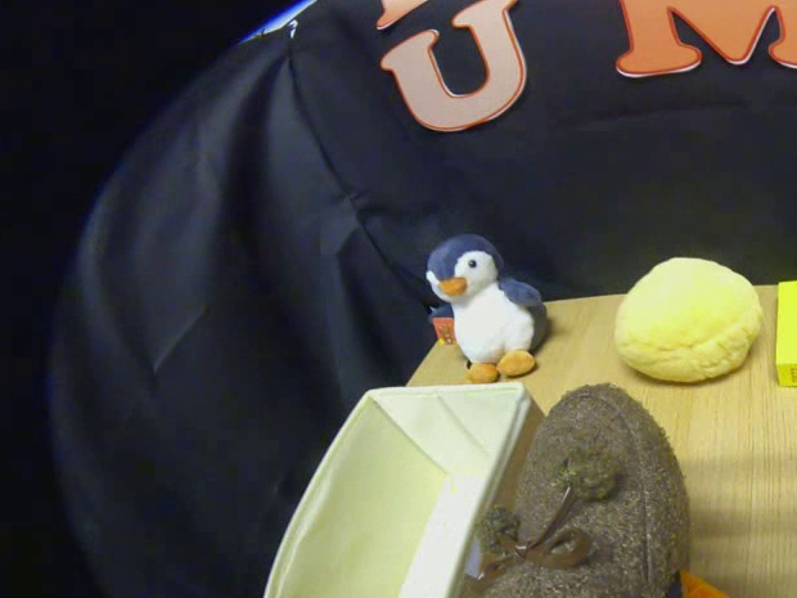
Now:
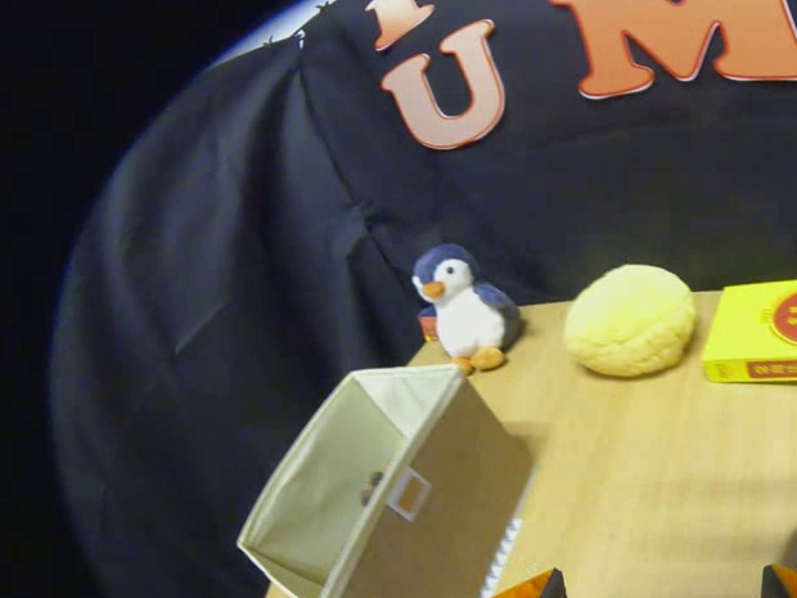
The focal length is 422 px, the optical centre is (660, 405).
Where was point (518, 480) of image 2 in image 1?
hidden
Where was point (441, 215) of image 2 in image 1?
[442, 205]
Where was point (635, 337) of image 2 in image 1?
[706, 340]
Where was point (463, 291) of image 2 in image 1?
[487, 287]
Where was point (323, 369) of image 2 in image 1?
[315, 379]
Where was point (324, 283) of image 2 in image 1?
[314, 283]
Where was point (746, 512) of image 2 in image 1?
out of view
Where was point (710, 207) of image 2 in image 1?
[752, 197]
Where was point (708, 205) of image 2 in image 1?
[751, 194]
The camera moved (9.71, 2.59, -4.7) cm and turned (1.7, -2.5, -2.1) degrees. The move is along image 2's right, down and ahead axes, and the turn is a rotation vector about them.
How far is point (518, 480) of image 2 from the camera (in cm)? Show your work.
In image 1: hidden, so can't triangulate
Depth ≈ 43.7 cm
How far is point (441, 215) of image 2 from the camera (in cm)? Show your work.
In image 1: (442, 205)
Lens distortion: too large to triangulate
Depth ≈ 75.5 cm
